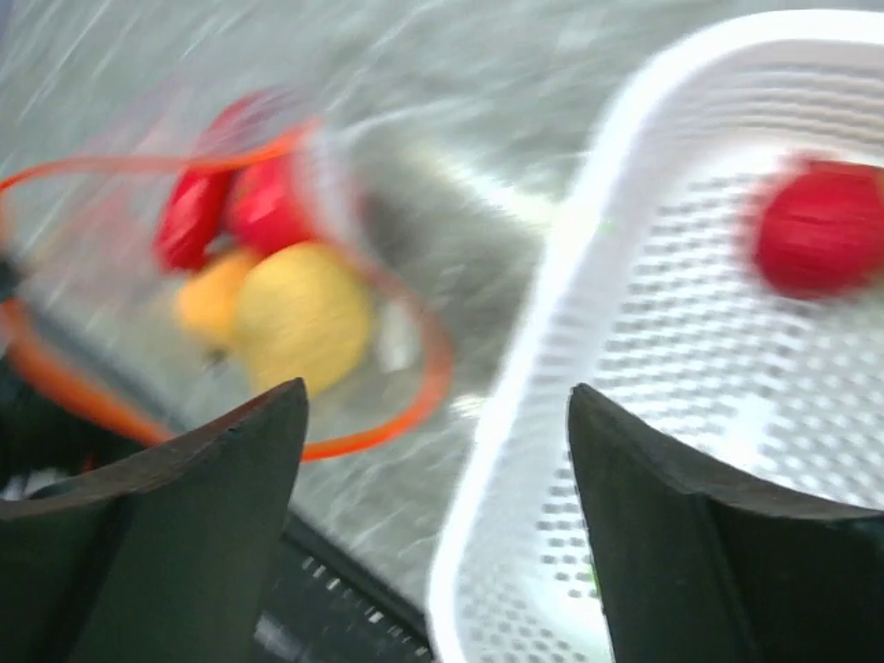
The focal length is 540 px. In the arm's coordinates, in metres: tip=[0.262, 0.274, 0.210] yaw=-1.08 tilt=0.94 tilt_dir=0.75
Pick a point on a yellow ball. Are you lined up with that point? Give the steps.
Yellow ball: at (305, 311)
Spot straight below the gripper: (526, 373)
Gap right in the image: about -0.104 m
Gap up in the image: about 0.031 m
Image right, in the arm's axes = (cos(yaw), sin(yaw)) = (cos(-1.08), sin(-1.08)) = (0.471, -0.882)
Image up, in the arm's axes = (-sin(yaw), cos(yaw)) = (0.882, 0.471)
Move = gap right * image right + gap up * image up = -0.104 * (0.471, -0.882) + 0.031 * (0.882, 0.471) = (-0.022, 0.106) m
New position = tip + move = (0.262, 0.274) + (-0.022, 0.106) = (0.240, 0.380) m
Distance to move = sqrt((-0.022)^2 + 0.106^2) = 0.108 m
Lined up (within 0.02 m)? 0.108 >= 0.02, so no
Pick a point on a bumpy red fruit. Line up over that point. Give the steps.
Bumpy red fruit: at (821, 231)
Spot straight below the gripper: (526, 373)
Gap right in the image: about 0.125 m
Gap up in the image: about 0.062 m
Image right, in the arm's axes = (cos(yaw), sin(yaw)) = (cos(-1.08), sin(-1.08)) = (0.471, -0.882)
Image up, in the arm's axes = (-sin(yaw), cos(yaw)) = (0.882, 0.471)
Move = gap right * image right + gap up * image up = 0.125 * (0.471, -0.882) + 0.062 * (0.882, 0.471) = (0.114, -0.081) m
New position = tip + move = (0.262, 0.274) + (0.114, -0.081) = (0.376, 0.193) m
Distance to move = sqrt(0.114^2 + (-0.081)^2) = 0.140 m
Lined up before moving (within 0.02 m)? 0.140 >= 0.02, so no
